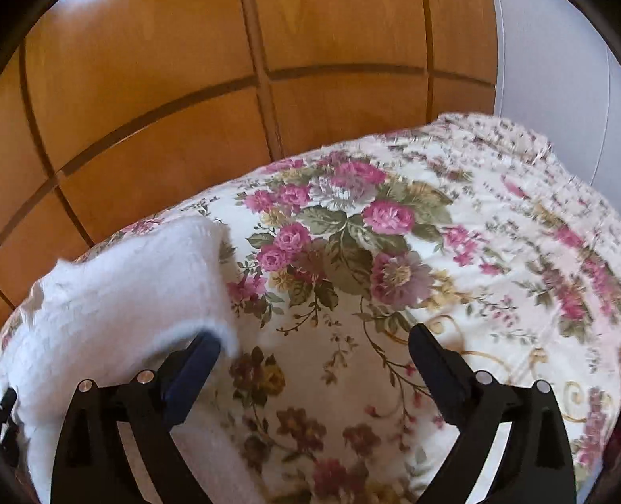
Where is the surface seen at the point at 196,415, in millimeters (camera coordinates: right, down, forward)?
(-68, 96, 109)

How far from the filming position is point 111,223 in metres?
0.32

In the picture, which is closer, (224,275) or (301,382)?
(301,382)

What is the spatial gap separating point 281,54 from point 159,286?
1.218ft

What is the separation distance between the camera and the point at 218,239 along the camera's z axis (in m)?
0.20

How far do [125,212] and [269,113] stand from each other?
11.72 inches

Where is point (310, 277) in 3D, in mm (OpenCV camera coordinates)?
(0, 20, 186)

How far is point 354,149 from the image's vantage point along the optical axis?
35.1cm

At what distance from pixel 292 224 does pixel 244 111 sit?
0.780ft

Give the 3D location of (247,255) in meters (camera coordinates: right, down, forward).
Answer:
(-0.055, 0.003, 0.208)

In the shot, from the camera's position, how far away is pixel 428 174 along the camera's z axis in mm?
287

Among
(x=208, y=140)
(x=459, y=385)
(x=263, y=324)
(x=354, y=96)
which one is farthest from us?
(x=354, y=96)

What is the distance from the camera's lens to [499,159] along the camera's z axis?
33.2cm

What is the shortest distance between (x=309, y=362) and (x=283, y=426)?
4.3 centimetres

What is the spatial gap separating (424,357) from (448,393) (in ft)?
0.07

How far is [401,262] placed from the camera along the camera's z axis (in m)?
0.19

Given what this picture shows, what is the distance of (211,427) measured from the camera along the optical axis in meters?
0.10

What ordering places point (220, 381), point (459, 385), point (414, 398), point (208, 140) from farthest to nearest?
point (208, 140)
point (220, 381)
point (414, 398)
point (459, 385)

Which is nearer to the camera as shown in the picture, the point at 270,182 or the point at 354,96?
the point at 270,182

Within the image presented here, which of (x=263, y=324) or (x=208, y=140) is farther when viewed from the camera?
(x=208, y=140)

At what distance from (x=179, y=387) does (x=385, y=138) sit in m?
0.44

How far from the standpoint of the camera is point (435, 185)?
10.57 inches

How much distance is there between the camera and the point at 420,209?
237mm
